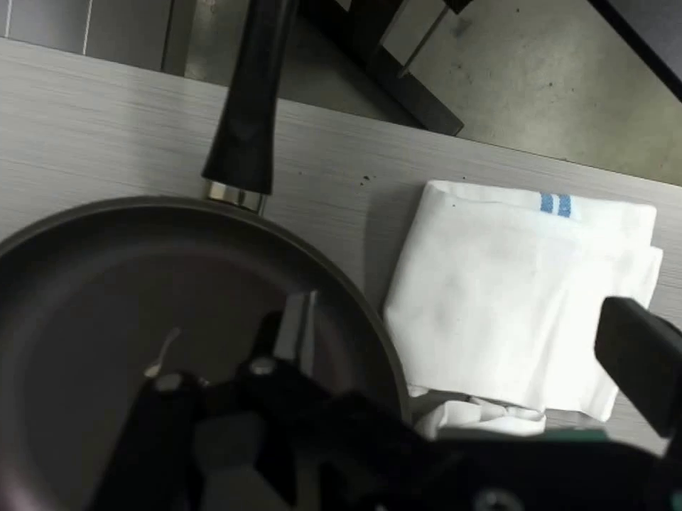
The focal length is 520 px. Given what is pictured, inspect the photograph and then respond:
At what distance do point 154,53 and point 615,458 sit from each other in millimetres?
1097

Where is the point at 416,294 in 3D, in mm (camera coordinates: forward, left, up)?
(377, -55, -28)

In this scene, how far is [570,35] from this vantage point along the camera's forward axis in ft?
4.026

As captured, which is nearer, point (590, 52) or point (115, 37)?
point (115, 37)

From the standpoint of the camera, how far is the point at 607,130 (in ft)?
4.136

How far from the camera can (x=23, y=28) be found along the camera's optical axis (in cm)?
59.5

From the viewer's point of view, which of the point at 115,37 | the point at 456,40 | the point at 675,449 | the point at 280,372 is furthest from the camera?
the point at 456,40

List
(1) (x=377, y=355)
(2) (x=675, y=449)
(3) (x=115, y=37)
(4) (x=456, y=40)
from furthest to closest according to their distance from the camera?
1. (4) (x=456, y=40)
2. (3) (x=115, y=37)
3. (1) (x=377, y=355)
4. (2) (x=675, y=449)

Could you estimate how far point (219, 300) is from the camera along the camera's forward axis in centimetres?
37.7

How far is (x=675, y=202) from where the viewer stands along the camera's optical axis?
15.74 inches

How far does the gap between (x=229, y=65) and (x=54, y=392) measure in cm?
95.9

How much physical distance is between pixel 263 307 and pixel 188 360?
6.8cm

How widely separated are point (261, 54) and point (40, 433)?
0.306 metres

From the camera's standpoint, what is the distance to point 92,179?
1.213 feet

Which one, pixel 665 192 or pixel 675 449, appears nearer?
pixel 675 449

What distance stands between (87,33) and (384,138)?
1.877 ft

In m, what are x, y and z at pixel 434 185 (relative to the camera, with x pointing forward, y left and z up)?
(0.376, -0.068, 0.051)

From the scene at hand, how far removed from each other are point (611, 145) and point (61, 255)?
50.41 inches

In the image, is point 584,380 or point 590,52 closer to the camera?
point 584,380

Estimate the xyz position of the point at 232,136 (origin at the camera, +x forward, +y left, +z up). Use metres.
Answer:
(0.310, 0.064, 0.070)

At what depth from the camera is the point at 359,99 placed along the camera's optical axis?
1182 millimetres

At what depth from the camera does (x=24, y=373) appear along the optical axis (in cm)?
37.2

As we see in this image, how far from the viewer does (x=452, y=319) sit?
381mm
